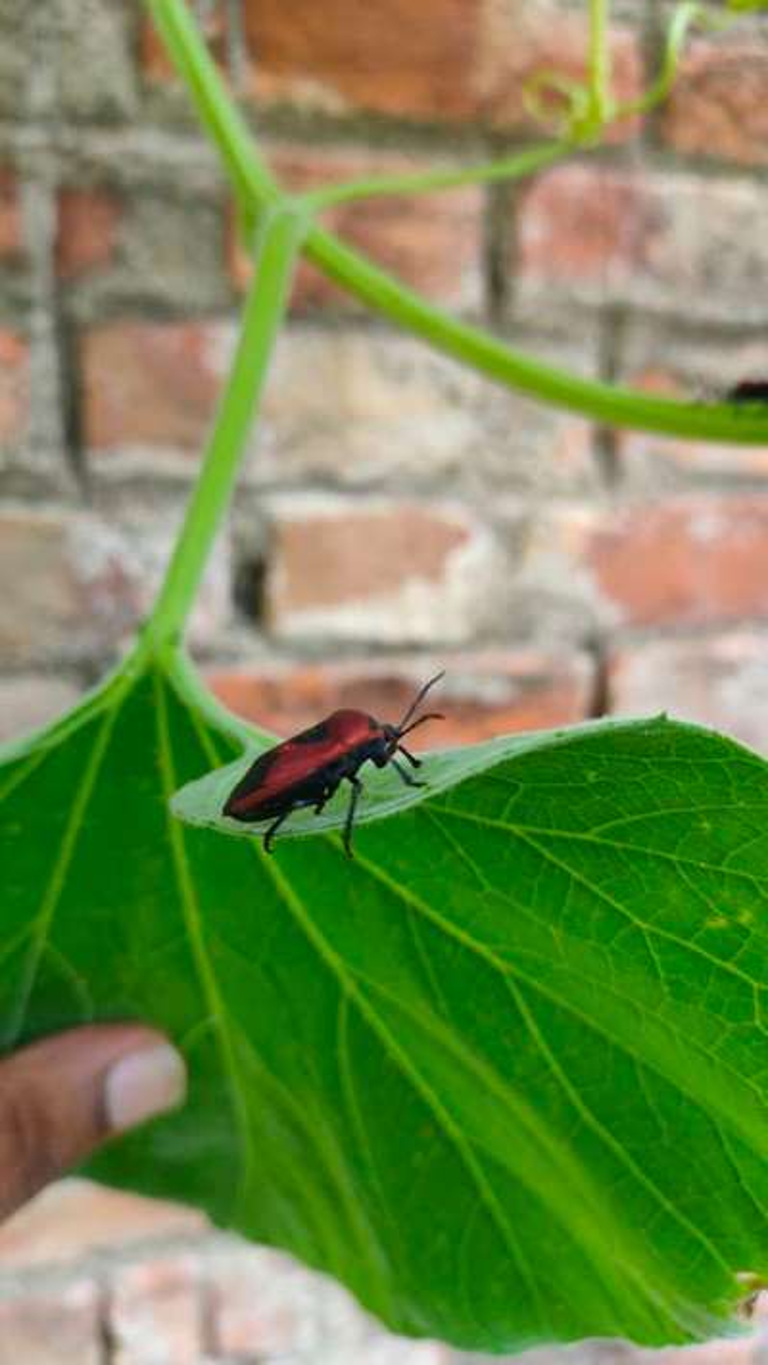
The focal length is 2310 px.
how long the red brick at (396,684) in real life
1: 0.13 meters
2: 0.22 meters
Answer: 2
Depth estimate for the red brick at (396,684), please.
1: 1.32 meters
2: 2.85 meters
Answer: 1
